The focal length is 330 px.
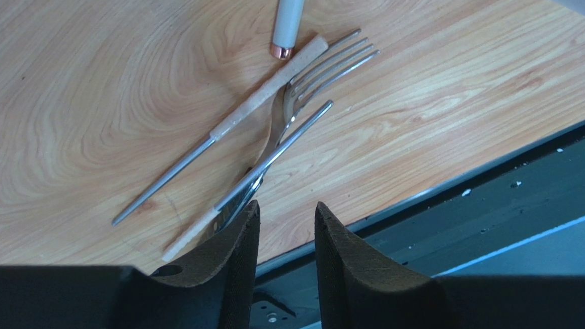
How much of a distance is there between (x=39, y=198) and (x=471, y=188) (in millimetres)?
309

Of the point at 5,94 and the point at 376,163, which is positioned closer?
the point at 5,94

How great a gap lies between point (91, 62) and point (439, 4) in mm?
167

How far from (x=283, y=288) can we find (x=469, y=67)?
0.25m

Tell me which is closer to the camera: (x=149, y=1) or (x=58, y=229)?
(x=149, y=1)

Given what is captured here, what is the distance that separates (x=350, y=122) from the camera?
0.653 feet

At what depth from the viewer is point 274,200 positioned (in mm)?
237

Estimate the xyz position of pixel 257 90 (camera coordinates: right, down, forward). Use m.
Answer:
(-0.019, -0.039, 0.173)

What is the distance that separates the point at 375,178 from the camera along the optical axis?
0.779 feet

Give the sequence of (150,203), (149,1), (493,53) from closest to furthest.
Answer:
(149,1) → (493,53) → (150,203)

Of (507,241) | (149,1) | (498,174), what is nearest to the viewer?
(149,1)

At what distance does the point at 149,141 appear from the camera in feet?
0.61

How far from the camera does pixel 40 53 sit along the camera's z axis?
143mm

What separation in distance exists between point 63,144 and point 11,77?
0.04 meters

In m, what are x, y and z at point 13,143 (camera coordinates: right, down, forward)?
(-0.149, -0.011, 0.171)

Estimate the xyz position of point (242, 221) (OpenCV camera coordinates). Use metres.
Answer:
(-0.017, 0.020, 0.113)

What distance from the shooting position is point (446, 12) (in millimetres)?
162

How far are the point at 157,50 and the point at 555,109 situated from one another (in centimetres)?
24.9

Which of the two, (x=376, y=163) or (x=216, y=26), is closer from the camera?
(x=216, y=26)

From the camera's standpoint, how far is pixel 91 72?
15.3 centimetres

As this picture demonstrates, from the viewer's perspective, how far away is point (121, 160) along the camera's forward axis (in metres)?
0.19

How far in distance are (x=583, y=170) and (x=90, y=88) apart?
35.6 centimetres

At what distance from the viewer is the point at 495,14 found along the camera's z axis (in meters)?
0.17
